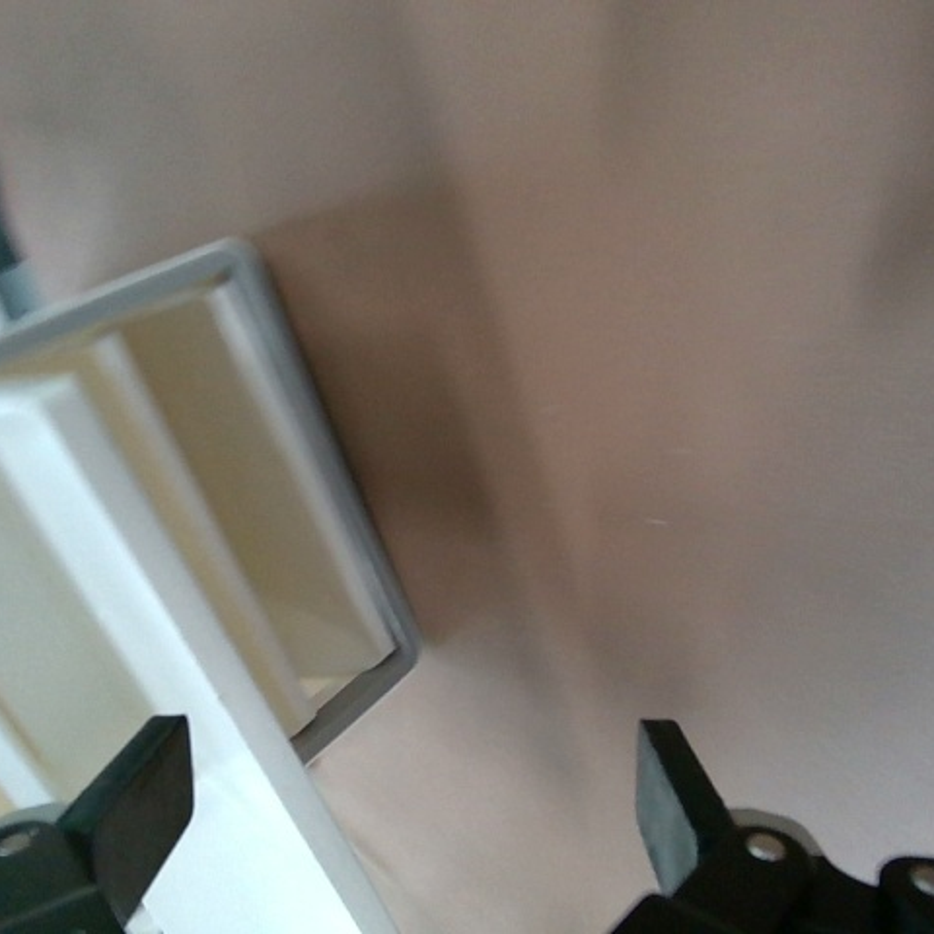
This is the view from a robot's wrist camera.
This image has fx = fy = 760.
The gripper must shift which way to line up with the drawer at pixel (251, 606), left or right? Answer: left
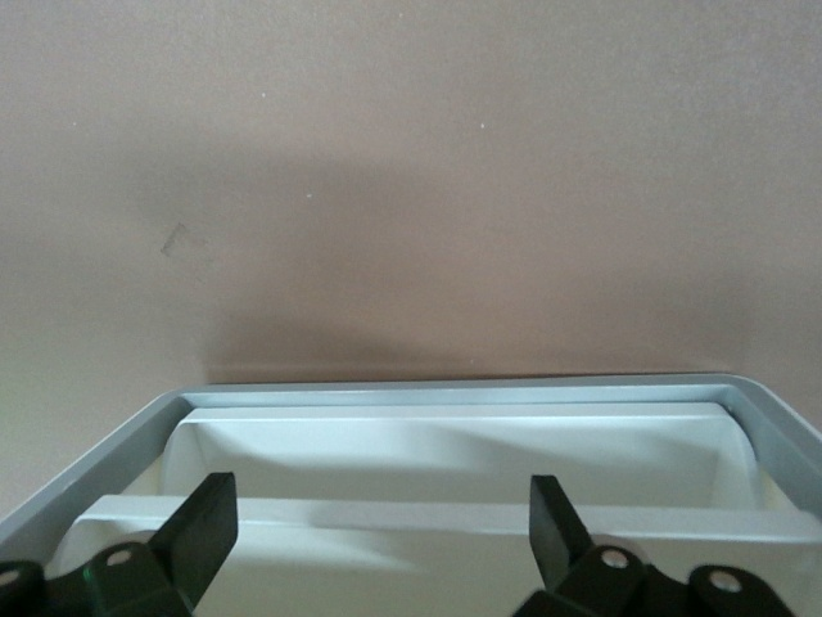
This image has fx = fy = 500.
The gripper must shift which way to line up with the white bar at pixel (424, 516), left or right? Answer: right
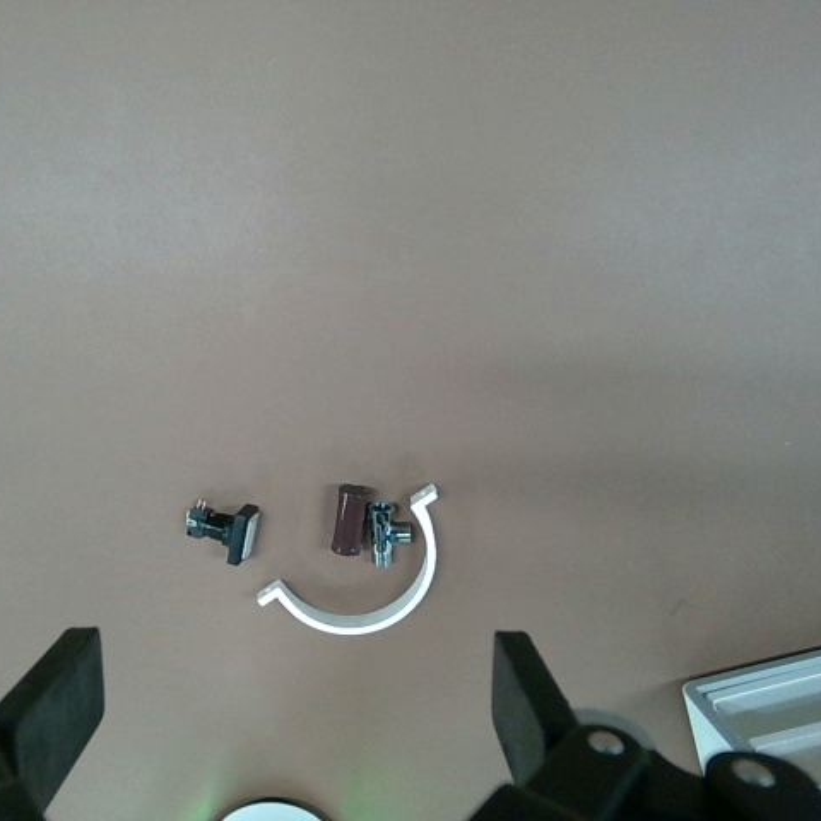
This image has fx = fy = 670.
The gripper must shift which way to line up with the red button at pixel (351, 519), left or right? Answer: right
